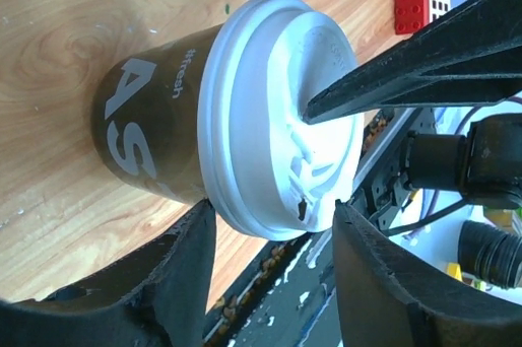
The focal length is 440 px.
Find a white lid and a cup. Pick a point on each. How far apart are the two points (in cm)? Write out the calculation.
White lid: at (277, 161), depth ~ 13.6 cm
Cup: at (202, 134), depth ~ 13.2 cm
Difference in the image plane ~ 2.4 cm
Depth difference = 13.6 - 13.2 = 0.4 cm
Total distance = sqrt(difference in the image plane**2 + depth difference**2) = sqrt(2.4**2 + 0.4**2) = 2.4 cm
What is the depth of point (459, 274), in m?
0.71
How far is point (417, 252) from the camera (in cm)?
56.7
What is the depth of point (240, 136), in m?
0.13
